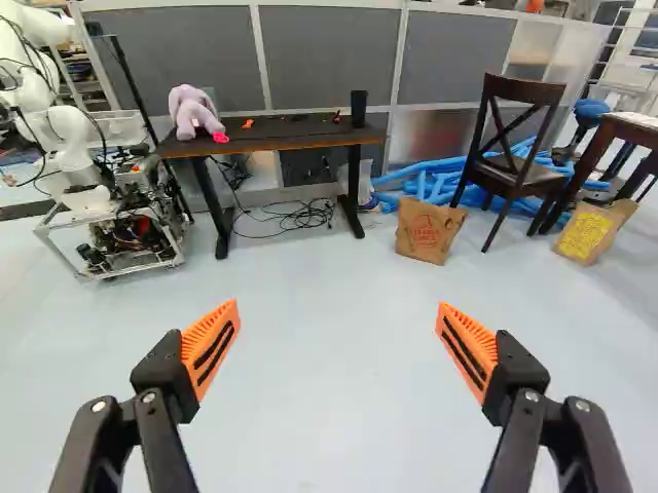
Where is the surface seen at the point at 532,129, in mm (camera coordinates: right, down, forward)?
(1655, -1080, 2086)

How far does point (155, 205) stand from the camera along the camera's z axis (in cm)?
114.3

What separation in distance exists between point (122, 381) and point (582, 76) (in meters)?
3.50

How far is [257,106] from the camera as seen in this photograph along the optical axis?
5.085 feet

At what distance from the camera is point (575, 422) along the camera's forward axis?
0.310 feet

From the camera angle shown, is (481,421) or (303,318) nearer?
(481,421)

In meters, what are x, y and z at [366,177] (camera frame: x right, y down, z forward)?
(0.199, -0.556, 1.735)

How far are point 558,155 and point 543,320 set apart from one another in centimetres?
254.3

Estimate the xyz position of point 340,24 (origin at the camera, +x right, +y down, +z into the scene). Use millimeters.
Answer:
(15, -1299, 1365)

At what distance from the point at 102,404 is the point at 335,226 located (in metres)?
1.66

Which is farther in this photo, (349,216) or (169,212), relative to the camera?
(349,216)

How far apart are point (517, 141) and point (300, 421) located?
2.64 metres

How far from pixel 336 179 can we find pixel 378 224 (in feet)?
1.73

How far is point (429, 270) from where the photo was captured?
141.6 centimetres

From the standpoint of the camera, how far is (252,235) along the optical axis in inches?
64.71

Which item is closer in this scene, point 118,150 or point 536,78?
point 118,150

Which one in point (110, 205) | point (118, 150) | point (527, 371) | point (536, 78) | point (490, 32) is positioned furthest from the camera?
point (536, 78)

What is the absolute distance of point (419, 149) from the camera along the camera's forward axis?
6.506 ft

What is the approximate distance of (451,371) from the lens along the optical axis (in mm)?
979

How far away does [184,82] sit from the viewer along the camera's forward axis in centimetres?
138.8

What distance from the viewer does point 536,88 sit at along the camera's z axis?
3.251 feet

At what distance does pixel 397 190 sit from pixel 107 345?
209.6cm

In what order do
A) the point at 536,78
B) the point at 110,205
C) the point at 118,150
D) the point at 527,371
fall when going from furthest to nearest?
1. the point at 536,78
2. the point at 118,150
3. the point at 110,205
4. the point at 527,371
